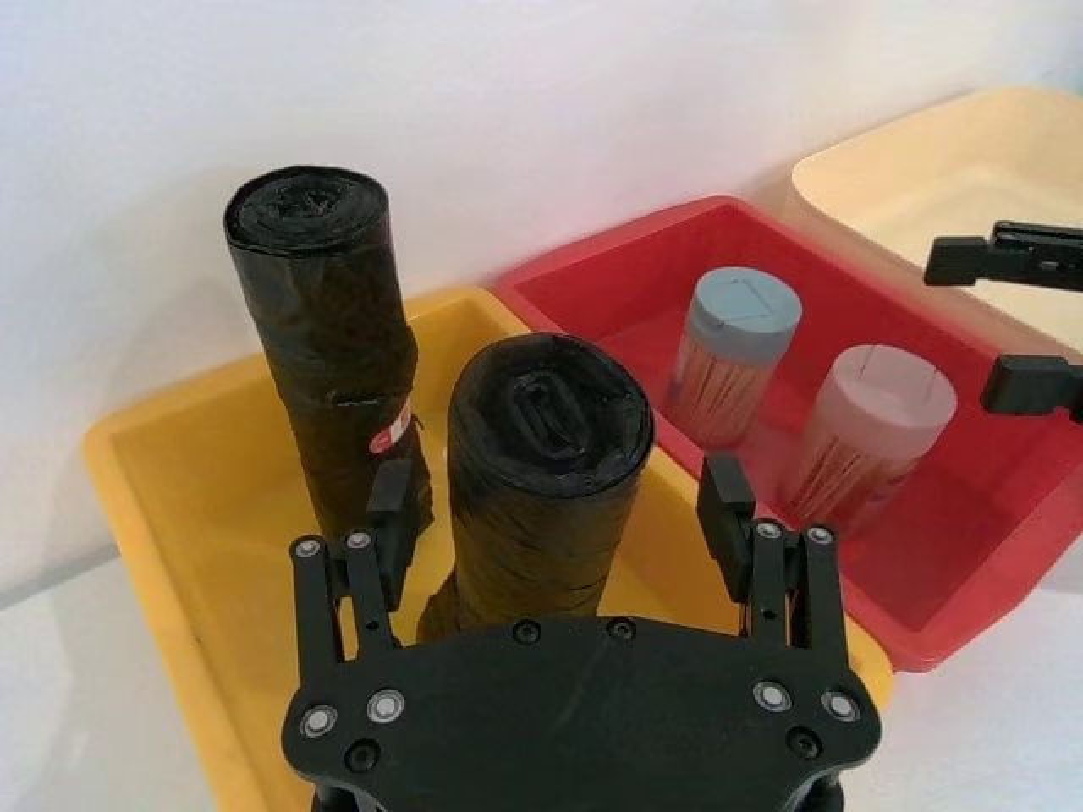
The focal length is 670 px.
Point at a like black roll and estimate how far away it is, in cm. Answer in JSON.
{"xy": [330, 305], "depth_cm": 18.9}
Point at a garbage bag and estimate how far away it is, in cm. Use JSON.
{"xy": [542, 432], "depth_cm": 14.0}
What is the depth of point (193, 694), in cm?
18.7
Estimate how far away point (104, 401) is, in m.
0.259
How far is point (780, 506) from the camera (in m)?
0.330
